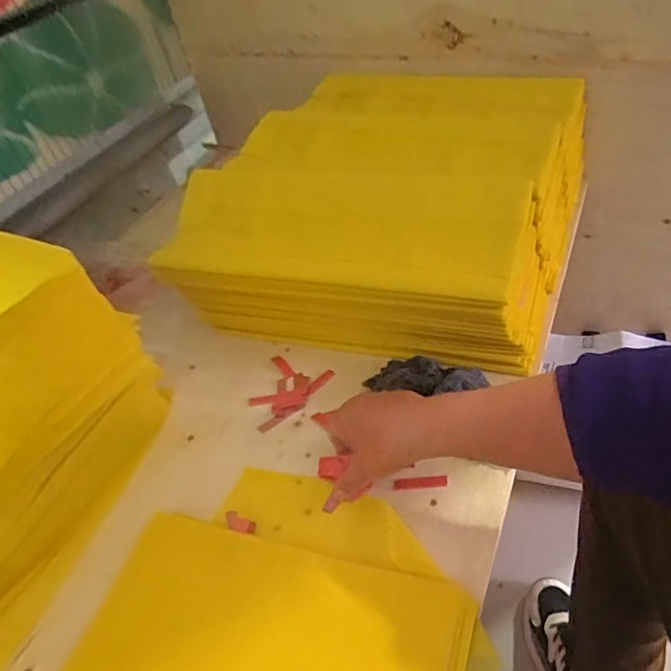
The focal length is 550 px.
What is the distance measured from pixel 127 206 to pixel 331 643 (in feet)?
2.74

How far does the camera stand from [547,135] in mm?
599

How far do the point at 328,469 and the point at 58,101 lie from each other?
0.62 m

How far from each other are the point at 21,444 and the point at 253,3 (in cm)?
70.8

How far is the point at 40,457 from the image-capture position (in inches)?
18.94

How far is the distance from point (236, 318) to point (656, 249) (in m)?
0.64

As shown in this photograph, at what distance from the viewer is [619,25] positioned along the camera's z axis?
64.7cm

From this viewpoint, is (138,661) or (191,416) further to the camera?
(191,416)

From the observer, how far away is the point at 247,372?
63.4 centimetres

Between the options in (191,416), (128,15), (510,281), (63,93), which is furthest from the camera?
(128,15)

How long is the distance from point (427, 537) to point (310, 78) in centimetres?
75.1

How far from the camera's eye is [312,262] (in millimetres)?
537

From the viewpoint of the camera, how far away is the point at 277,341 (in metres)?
0.65

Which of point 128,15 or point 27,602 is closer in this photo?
point 27,602

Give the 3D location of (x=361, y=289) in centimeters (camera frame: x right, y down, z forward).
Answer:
(2.9, -4.0, 50.9)

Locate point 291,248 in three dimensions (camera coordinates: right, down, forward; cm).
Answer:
(-3.5, -8.1, 55.6)

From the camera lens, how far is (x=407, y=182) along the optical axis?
21.88 inches

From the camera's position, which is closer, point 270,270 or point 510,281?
point 510,281

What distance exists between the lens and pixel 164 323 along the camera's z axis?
678 mm

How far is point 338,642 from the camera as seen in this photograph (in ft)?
1.25

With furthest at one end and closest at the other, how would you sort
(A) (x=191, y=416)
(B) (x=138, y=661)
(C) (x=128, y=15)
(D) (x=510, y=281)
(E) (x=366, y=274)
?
1. (C) (x=128, y=15)
2. (A) (x=191, y=416)
3. (E) (x=366, y=274)
4. (D) (x=510, y=281)
5. (B) (x=138, y=661)

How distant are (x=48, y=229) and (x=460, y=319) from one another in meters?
0.67

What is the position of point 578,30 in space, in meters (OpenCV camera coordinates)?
(0.311, -0.382, 0.675)
